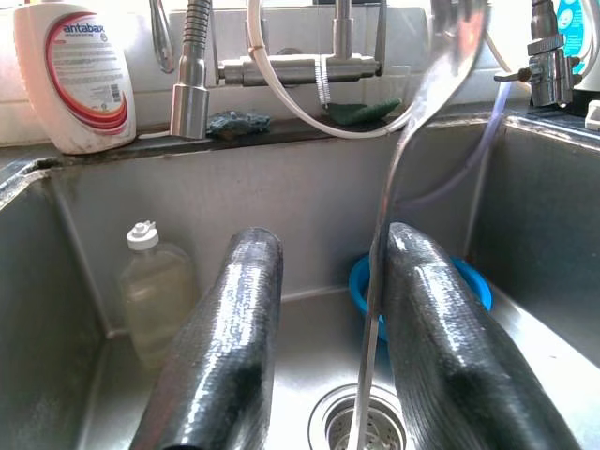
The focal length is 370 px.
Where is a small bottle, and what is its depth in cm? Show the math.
Pixel: (154, 285)
Edge pixels: (123, 299), (195, 287)
Span in pixels = sqrt((195 - 123)^2 + (299 - 287)^2) = 73 px
Physical span ≈ 7.2 cm
Distance = focal length * physical span / span in pixels = 370 * 7.2 / 73 = 36.5 cm
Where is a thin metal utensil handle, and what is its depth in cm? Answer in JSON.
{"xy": [381, 281], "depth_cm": 9.0}
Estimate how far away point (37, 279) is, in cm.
31.4
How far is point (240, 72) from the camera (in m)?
0.39
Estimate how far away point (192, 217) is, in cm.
41.9
